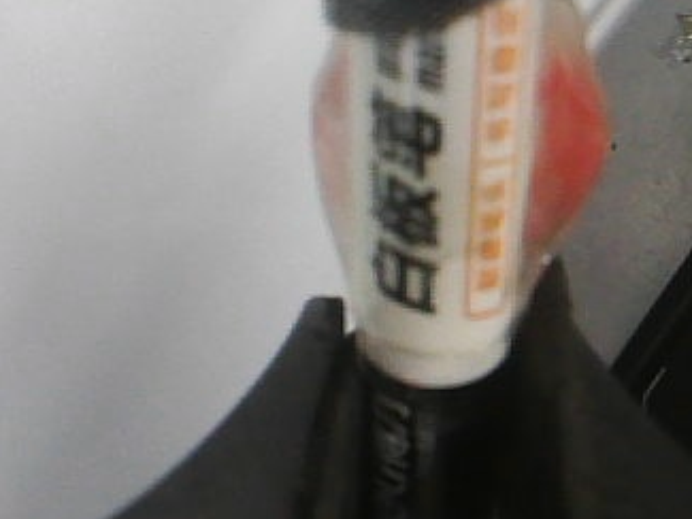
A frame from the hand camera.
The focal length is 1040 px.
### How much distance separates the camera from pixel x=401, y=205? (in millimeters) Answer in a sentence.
I'd estimate 89 mm.

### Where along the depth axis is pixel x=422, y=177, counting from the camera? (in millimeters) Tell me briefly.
Around 86 mm.

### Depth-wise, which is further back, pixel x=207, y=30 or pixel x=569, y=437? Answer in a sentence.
Pixel x=207, y=30 is the farther one.

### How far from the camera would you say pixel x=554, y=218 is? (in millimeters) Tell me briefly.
106 mm or so.

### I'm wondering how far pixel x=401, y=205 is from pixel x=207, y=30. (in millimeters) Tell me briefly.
Estimated: 168 mm.

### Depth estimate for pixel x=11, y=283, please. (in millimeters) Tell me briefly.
Somewhere near 255 mm.

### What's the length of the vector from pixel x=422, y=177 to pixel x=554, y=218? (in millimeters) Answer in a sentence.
The distance is about 26 mm.

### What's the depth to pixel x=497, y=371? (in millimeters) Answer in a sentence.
I'd estimate 102 mm.

